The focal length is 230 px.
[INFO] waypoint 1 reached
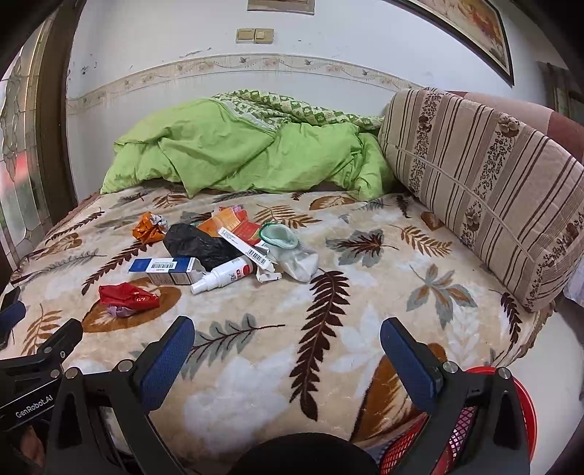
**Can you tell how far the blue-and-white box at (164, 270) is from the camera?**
Approximately 11.3 inches.

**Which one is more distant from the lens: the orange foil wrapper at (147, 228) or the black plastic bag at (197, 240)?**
The farther one is the orange foil wrapper.

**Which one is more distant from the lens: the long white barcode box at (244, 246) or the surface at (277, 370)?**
The more distant is the long white barcode box at (244, 246).

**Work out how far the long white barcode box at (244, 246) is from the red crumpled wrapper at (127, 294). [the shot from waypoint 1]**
Somewhere around 7.3 inches.

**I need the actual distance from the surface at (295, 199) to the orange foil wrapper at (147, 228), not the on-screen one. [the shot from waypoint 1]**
Somewhere around 16.4 inches.

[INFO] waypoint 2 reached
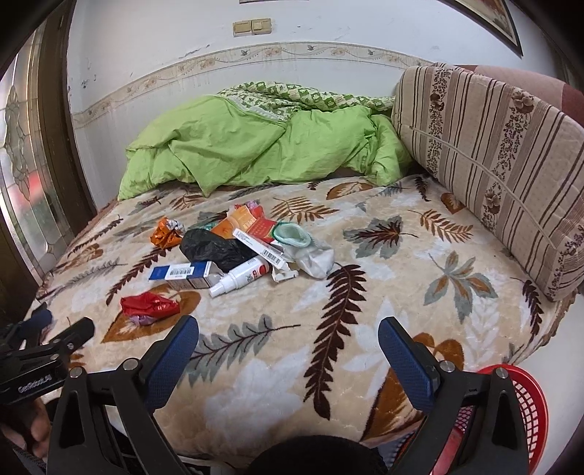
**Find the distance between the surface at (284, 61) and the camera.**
Looks like 28.6 inches.

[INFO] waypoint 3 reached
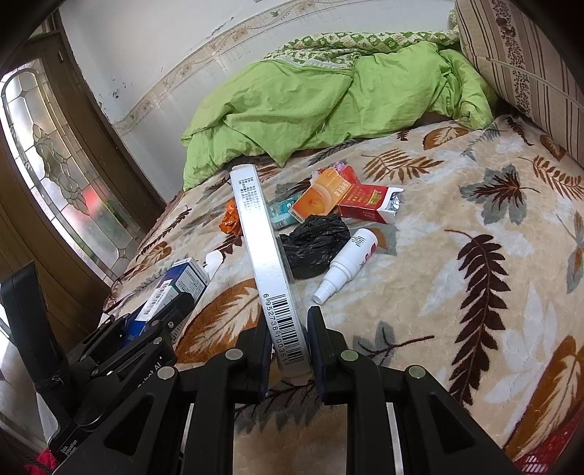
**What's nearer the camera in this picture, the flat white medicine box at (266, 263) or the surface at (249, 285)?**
Going with the flat white medicine box at (266, 263).

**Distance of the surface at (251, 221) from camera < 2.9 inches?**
nope

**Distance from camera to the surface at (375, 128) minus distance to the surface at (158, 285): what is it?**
11.7 inches behind.

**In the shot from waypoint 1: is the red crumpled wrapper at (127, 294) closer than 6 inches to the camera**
nope

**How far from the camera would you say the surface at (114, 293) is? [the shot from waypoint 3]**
Depth: 18.6 inches.

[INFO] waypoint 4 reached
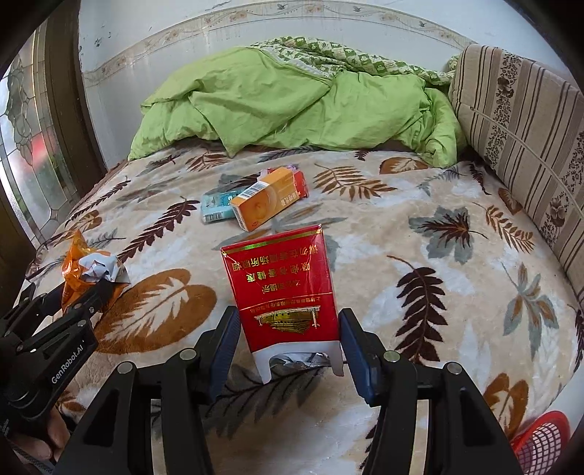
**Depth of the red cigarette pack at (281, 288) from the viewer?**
4.3 inches.

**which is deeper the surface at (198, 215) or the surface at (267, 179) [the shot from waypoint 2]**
The surface at (267, 179) is further away.

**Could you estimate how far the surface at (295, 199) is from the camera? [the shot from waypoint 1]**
I'd estimate 25.6 inches.

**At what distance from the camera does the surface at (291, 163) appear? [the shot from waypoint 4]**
Roughly 18.3 inches from the viewpoint.

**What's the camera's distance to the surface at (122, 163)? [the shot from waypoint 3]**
Roughly 34.4 inches from the viewpoint.

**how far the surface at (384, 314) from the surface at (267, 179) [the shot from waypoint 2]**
Roughly 22.3 inches in a straight line.

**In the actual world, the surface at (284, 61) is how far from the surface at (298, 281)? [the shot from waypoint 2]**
roughly 38.1 inches

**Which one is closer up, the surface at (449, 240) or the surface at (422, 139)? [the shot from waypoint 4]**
The surface at (449, 240) is closest.

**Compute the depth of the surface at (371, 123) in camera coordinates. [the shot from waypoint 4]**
19.1 inches.

